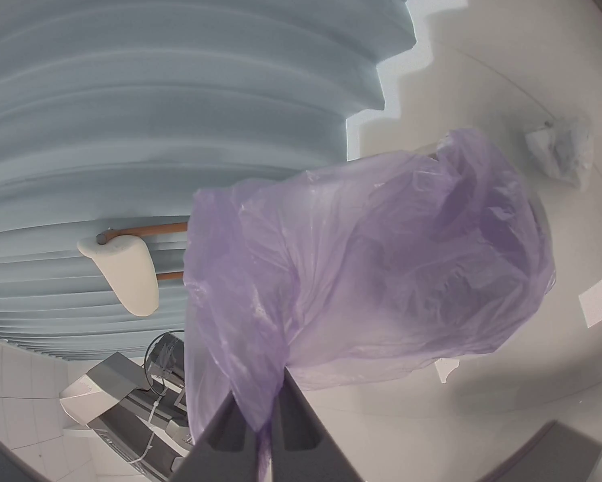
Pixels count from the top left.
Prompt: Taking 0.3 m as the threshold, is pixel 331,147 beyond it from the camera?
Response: Yes

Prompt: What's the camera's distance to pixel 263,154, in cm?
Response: 53.2

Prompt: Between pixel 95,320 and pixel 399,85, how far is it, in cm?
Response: 186.8

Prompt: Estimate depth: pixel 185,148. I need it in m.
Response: 0.433

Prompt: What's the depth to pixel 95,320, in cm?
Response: 89.7

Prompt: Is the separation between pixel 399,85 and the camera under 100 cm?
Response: Yes

